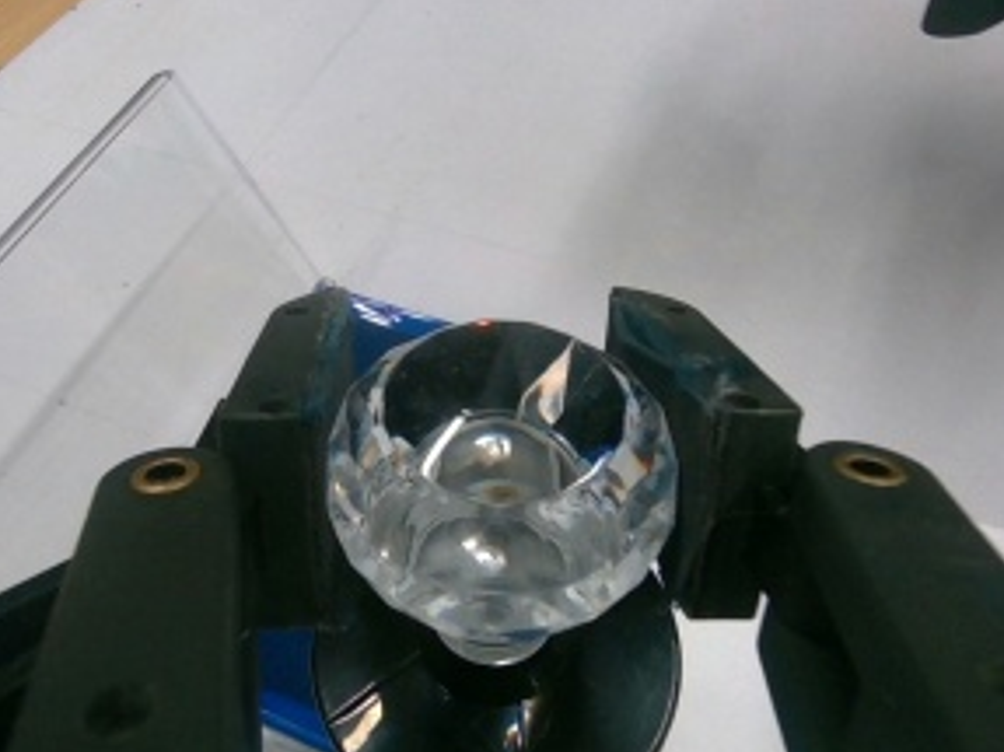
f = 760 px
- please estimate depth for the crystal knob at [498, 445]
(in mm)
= 98
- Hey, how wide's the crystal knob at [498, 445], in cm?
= 4.0
